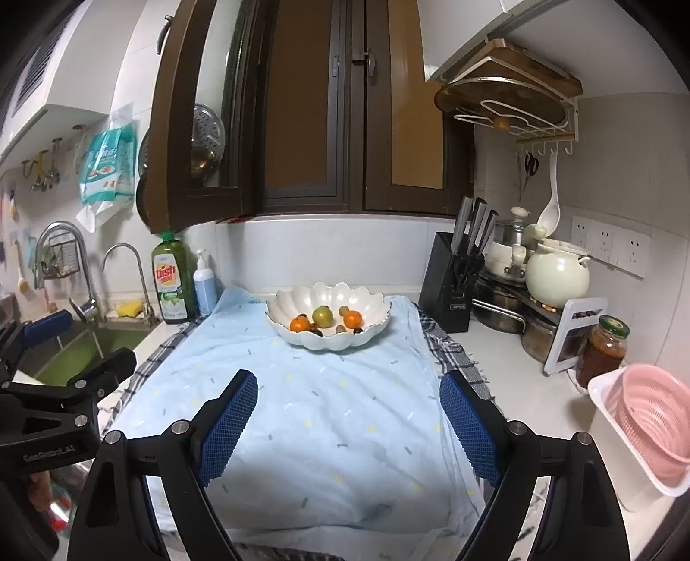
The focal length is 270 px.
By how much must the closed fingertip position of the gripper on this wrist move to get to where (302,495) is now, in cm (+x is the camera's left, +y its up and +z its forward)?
(5.2, -18.3, 10.1)

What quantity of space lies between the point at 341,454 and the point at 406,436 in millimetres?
93

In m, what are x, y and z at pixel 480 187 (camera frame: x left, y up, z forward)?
(-0.399, 0.332, 0.687)

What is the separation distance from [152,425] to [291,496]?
0.798 feet

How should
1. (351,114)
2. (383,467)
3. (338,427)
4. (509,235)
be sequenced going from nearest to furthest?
1. (383,467)
2. (338,427)
3. (509,235)
4. (351,114)

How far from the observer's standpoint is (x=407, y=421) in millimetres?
348

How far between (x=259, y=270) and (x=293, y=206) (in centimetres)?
23.3

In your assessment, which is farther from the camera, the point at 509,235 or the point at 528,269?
the point at 509,235

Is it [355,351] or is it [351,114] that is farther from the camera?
[351,114]

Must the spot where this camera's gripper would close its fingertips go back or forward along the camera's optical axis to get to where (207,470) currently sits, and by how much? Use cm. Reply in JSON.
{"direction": "back", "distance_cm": 6.5}

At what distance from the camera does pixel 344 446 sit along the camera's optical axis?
11.94 inches

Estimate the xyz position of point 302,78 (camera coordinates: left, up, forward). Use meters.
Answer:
(0.149, 0.694, 0.627)

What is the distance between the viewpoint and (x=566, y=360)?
1.325 feet

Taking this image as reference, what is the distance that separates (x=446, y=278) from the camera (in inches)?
22.05

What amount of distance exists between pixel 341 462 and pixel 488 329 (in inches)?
20.45

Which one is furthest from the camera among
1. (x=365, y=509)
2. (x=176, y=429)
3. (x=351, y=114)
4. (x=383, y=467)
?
(x=351, y=114)

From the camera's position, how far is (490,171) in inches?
25.24

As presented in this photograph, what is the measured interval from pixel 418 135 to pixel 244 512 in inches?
35.87

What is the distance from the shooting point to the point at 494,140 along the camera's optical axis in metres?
0.593

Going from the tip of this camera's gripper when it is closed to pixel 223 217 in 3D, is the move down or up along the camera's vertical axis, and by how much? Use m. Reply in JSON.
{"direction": "up", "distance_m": 0.217}

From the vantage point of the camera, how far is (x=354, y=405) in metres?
0.381

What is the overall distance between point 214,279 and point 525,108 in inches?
33.49

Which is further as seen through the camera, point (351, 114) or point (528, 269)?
point (351, 114)

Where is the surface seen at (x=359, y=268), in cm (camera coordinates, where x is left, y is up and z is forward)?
(-2.9, 7.8, 72.3)

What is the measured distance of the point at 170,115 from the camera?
0.300 meters

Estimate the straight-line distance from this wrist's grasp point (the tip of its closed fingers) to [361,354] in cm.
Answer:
39.3

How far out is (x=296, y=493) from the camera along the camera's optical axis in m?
0.233
